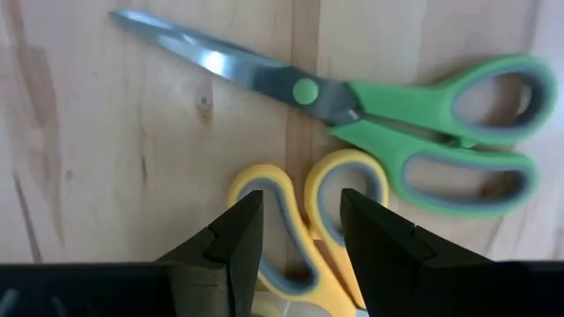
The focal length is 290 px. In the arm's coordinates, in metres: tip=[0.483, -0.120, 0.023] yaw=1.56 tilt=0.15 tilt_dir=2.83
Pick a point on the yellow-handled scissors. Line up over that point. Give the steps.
Yellow-handled scissors: at (303, 231)
Going straight down, the gripper lands at: (301, 187)
Gap right in the picture ≈ 0.001 m
Gap up in the picture ≈ -0.022 m
Picture right, in the arm's axes = (cos(yaw), sin(yaw)) = (cos(1.56), sin(1.56)) = (0.011, 1.000)
Picture up, in the arm's axes = (-sin(yaw), cos(yaw)) = (-1.000, 0.011)
Move = gap right * picture right + gap up * picture up = 0.001 * (0.011, 1.000) + (-0.022) * (-1.000, 0.011) = (0.022, 0.001) m
Target = tip + move = (0.483, -0.120) + (0.022, 0.001) = (0.505, -0.119) m
Length of the move = sqrt(0.022^2 + 0.001^2) = 0.022 m
Lined up before moving (within 0.02 m)? 0.022 >= 0.02, so no
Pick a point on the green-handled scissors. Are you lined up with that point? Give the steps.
Green-handled scissors: at (387, 114)
Going straight down, the gripper lands at: (301, 187)
Gap right in the picture ≈ 0.035 m
Gap up in the picture ≈ 0.032 m
Picture right, in the arm's axes = (cos(yaw), sin(yaw)) = (cos(1.56), sin(1.56)) = (0.011, 1.000)
Picture up, in the arm's axes = (-sin(yaw), cos(yaw)) = (-1.000, 0.011)
Move = gap right * picture right + gap up * picture up = 0.035 * (0.011, 1.000) + 0.032 * (-1.000, 0.011) = (-0.032, 0.035) m
Target = tip + move = (0.483, -0.120) + (-0.032, 0.035) = (0.451, -0.085) m
Length of the move = sqrt((-0.032)^2 + 0.035^2) = 0.047 m
Lined up (within 0.02 m)? 0.047 >= 0.02, so no
